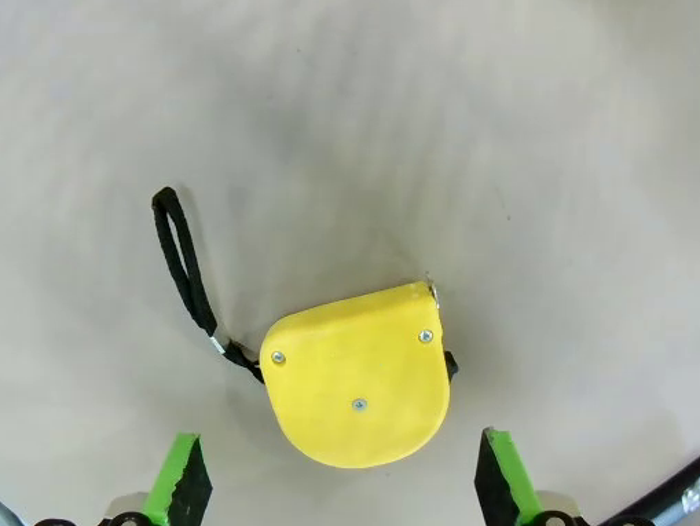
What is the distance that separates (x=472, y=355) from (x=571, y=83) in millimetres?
102

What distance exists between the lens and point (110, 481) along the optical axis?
7.35 inches

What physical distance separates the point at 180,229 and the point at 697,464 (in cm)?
26.2

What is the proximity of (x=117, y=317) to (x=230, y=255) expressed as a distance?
0.050 m

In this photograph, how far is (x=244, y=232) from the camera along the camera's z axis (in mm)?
159

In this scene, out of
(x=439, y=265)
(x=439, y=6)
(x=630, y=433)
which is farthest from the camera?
(x=630, y=433)

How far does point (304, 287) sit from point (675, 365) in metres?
0.161

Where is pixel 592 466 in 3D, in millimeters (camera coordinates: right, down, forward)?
(110, 90, 193)

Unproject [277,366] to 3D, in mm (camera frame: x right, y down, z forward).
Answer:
(-22, 32, 151)

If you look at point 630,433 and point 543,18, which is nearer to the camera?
point 543,18

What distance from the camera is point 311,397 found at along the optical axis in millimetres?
152

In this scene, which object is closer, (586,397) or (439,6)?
(439,6)

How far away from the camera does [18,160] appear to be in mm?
148

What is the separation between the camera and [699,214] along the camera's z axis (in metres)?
0.162

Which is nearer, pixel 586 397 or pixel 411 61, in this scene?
pixel 411 61

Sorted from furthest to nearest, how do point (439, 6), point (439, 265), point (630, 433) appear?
point (630, 433)
point (439, 265)
point (439, 6)

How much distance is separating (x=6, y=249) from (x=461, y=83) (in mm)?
172

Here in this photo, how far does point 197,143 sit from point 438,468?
0.500 ft

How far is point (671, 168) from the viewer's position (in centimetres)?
15.7

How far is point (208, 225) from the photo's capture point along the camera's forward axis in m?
0.158

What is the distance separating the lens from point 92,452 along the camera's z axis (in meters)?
0.182

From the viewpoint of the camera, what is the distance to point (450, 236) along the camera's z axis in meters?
0.162

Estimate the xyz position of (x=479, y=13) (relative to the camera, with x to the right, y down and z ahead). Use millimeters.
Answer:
(41, -80, 142)
